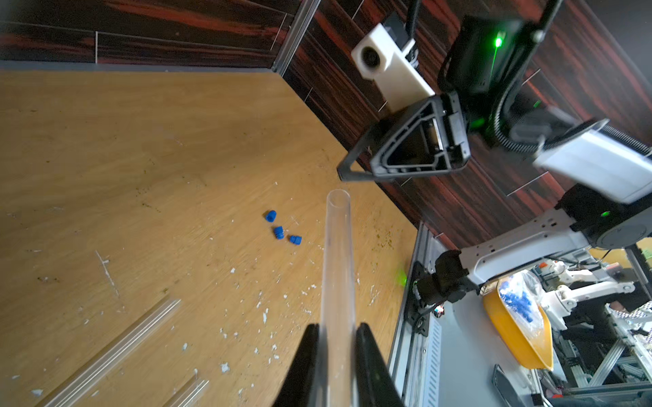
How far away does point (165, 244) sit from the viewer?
0.312 m

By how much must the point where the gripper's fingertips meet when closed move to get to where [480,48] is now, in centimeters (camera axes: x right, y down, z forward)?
(13.6, -18.8, 11.8)

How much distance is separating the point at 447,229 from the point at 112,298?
845 mm

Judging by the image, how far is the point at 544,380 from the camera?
0.760m

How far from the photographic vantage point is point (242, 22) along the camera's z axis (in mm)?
564

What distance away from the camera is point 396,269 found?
609 millimetres

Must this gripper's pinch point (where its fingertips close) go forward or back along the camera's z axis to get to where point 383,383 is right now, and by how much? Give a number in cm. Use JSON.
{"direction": "back", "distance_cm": 3.2}

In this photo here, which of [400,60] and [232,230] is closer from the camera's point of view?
[400,60]

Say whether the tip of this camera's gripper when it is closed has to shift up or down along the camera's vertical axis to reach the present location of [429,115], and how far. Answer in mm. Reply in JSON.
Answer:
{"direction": "up", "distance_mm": 127}

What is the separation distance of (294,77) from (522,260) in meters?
0.801

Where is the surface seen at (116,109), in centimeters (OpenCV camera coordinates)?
(-35.4, -14.8, 37.2)

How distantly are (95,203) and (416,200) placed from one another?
2.577ft

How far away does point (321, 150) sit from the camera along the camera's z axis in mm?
699

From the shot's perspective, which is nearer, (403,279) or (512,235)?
(512,235)

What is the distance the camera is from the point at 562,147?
0.268 meters

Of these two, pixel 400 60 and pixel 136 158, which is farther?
pixel 136 158

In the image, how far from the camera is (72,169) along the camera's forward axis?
29.3 centimetres

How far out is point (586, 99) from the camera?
0.538 meters

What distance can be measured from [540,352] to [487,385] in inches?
9.21

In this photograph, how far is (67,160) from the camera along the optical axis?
11.60 inches

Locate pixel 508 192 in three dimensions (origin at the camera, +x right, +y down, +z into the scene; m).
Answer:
(0.518, -0.039, 0.681)

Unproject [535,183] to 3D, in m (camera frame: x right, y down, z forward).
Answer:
(0.568, -0.059, 0.645)

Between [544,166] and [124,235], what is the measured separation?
0.532 m

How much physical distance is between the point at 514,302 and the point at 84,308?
0.992m

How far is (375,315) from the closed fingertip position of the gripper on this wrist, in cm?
42.1

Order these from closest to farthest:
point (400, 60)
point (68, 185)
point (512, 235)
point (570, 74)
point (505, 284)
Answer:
point (400, 60), point (68, 185), point (512, 235), point (570, 74), point (505, 284)

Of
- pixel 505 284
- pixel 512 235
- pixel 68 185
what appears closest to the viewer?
pixel 68 185
